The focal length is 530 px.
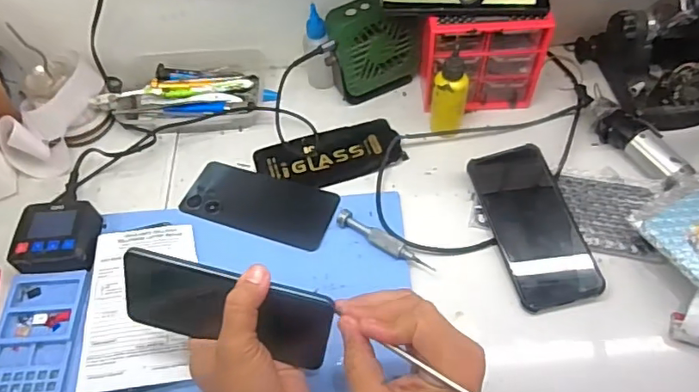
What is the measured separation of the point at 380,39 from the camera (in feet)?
1.925

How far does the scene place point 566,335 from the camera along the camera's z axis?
471mm

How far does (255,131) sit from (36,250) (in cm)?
25.5

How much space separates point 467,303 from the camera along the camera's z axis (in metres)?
0.491

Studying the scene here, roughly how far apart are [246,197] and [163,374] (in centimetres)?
19.3

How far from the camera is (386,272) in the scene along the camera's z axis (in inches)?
19.99

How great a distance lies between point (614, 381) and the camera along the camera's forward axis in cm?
45.3

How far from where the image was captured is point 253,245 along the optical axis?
0.529 metres

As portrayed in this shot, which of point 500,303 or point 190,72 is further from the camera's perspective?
point 190,72

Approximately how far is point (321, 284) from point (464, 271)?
13.6cm

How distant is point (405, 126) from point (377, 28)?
117mm

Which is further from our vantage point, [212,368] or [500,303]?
[500,303]

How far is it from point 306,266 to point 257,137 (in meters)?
0.183

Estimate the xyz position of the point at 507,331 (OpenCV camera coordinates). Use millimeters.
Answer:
(142, 122, 479)

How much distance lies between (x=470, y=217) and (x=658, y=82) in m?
0.272

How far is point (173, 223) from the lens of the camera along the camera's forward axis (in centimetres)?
54.7

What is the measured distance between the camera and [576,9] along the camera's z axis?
63.7cm

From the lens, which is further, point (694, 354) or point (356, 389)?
point (694, 354)

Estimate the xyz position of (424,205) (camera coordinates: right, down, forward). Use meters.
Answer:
(0.079, 0.010, 0.554)

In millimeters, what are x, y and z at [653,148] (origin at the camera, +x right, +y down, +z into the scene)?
(309, -48, 539)

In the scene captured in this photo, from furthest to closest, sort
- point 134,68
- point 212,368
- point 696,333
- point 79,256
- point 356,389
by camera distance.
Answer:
1. point 134,68
2. point 79,256
3. point 696,333
4. point 212,368
5. point 356,389

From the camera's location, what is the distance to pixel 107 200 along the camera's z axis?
0.572m

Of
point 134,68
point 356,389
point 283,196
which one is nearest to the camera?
point 356,389
